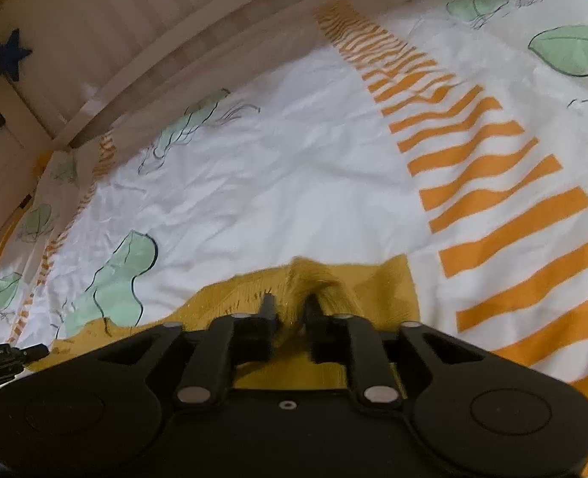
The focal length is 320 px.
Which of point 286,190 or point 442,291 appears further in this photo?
point 286,190

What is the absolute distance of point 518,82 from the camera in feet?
0.667

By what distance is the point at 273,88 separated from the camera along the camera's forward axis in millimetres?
514

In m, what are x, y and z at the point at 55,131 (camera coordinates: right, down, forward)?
(-1.110, -0.488, 1.105)

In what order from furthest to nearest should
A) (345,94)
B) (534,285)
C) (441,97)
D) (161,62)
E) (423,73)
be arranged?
(161,62)
(345,94)
(423,73)
(441,97)
(534,285)

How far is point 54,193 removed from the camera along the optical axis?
0.855 m

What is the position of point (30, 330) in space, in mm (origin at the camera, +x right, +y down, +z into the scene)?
(-507, 183, 438)

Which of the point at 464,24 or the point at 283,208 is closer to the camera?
the point at 283,208

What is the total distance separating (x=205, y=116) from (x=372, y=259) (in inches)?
22.18

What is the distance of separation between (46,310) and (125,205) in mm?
265

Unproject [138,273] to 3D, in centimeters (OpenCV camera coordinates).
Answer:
(-15.9, 3.7, 29.8)

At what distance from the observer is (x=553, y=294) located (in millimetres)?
110

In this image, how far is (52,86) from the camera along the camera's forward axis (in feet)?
3.138

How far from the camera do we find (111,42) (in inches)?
33.97

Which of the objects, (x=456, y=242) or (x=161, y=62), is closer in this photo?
(x=456, y=242)

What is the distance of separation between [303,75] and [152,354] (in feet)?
1.642

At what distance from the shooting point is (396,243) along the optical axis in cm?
18.4

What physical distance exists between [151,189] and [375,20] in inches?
21.32

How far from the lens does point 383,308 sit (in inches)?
5.74

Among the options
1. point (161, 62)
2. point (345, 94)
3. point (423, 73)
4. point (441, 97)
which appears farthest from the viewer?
point (161, 62)

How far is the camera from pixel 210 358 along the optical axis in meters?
0.071

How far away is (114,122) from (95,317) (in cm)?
99.3

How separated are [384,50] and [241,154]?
10.24 inches
